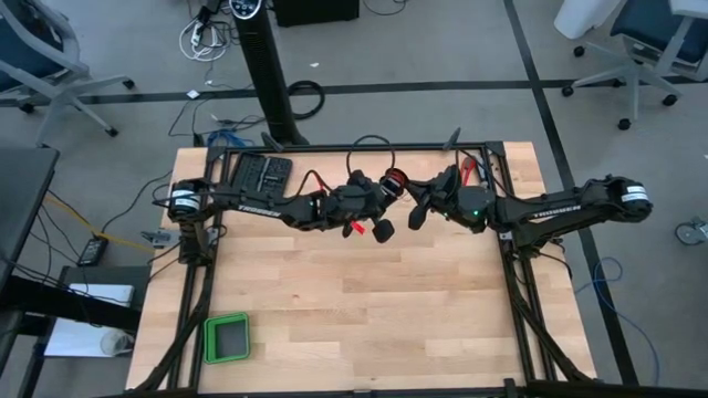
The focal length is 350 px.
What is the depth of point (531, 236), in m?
0.892
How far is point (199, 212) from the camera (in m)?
0.679
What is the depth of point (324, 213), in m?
0.771
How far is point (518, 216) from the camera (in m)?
0.765
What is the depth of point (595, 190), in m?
0.701
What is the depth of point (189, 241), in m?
0.864
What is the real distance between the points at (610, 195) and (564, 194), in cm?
10.4
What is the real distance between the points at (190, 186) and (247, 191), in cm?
11.1
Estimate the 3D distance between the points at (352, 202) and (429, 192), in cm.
23.7
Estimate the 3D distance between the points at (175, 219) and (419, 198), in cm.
52.8
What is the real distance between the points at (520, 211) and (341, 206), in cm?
39.1
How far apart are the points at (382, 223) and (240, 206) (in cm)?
32.0
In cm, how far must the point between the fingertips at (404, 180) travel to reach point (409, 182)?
2.0
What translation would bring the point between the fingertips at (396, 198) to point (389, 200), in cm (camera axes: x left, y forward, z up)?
2.0, -2.4, -0.6
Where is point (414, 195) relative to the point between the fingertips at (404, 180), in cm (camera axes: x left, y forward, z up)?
-2.3, -1.4, -3.7
